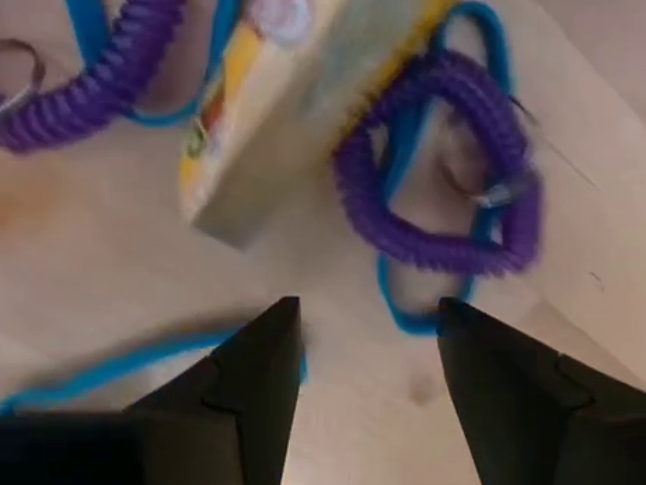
> What's the spatial distance between the point at (330, 428) and the point at (110, 185) (millimetres)? Digits only.
92
> quick q: the point at (593, 215) under 70 mm from the cam? Reply YES or NO.
NO
> What distance separates the point at (330, 428) from the camera (millimetres)? Digits only.
138
> What depth does the camera see the point at (107, 321) at (millimetres)? Digits only.
119
